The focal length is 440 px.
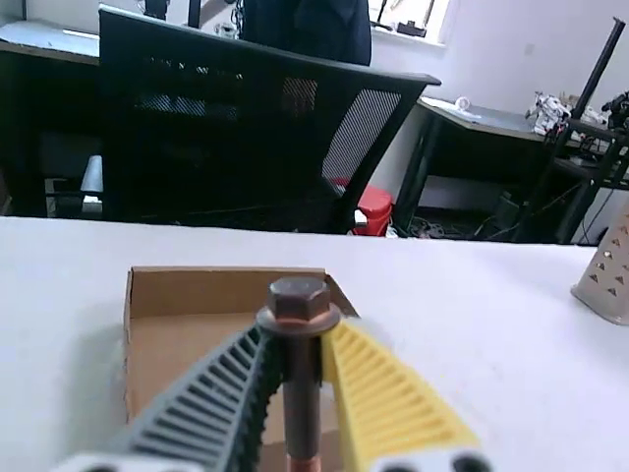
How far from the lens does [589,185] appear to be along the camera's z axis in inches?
61.61

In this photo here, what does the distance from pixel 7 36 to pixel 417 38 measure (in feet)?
4.756

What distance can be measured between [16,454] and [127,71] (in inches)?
18.80

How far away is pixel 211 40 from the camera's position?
571 mm

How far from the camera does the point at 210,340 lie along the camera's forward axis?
32.0 centimetres

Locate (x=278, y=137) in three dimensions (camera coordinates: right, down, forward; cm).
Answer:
(-5.5, -15.3, 67.5)

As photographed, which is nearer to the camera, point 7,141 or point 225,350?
point 225,350

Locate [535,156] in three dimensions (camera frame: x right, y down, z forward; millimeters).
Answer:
(960, -353, 1943)

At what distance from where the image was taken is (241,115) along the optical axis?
637 millimetres

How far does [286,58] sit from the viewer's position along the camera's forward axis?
1.985 feet

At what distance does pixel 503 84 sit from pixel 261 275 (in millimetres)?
2018

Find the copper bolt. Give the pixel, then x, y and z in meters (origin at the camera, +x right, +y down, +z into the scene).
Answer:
[301,384], at (-0.004, 0.038, 0.116)

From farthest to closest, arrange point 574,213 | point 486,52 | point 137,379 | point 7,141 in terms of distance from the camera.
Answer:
point 486,52 → point 574,213 → point 7,141 → point 137,379

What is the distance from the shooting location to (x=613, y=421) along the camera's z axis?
0.329 metres

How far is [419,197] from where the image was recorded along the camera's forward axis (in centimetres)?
199.4

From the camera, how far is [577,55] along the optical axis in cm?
200.3

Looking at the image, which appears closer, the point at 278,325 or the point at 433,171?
the point at 278,325

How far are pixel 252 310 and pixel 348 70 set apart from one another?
42.1cm
